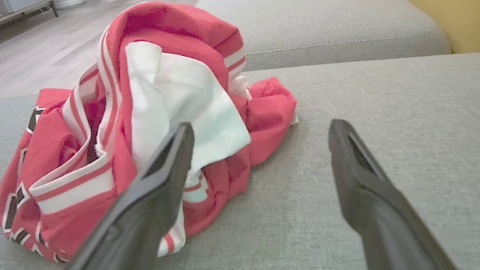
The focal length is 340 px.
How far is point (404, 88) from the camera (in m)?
0.34
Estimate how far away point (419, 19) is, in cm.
63.3
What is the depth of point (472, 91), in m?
0.32
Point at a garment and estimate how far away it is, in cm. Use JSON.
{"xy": [163, 80], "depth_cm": 18.8}
